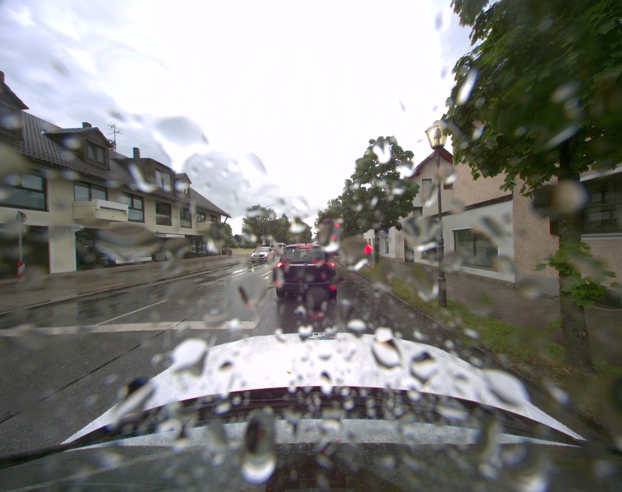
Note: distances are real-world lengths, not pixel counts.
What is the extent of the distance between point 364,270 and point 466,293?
6652 millimetres

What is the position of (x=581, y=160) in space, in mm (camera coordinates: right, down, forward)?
(2598, -813, 2275)

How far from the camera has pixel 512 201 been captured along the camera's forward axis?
739 centimetres

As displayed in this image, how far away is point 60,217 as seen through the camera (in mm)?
13294

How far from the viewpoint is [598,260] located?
16.7 ft

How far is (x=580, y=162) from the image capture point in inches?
90.6

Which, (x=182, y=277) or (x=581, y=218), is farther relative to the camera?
(x=182, y=277)

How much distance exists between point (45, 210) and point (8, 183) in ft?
5.54

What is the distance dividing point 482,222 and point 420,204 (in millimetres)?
11813

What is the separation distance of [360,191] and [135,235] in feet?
60.6

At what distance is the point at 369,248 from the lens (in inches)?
1284

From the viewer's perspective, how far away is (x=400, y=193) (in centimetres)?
1066

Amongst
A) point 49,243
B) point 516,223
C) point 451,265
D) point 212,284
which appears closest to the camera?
point 516,223

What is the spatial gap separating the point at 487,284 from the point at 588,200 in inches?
137

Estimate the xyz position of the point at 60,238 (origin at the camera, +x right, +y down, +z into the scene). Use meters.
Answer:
(-14.53, -0.32, 13.25)

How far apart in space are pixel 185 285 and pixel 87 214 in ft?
30.9

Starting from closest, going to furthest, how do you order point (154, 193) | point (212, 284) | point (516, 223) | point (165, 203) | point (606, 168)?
point (606, 168)
point (516, 223)
point (212, 284)
point (154, 193)
point (165, 203)

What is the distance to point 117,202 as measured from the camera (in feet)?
55.7

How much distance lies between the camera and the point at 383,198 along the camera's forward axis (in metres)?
12.2

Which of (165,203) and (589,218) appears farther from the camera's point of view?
(165,203)

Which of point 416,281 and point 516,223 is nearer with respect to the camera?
point 516,223

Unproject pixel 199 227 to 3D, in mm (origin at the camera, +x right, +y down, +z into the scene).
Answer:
(-13702, -1973, 27452)

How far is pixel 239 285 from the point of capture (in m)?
9.65
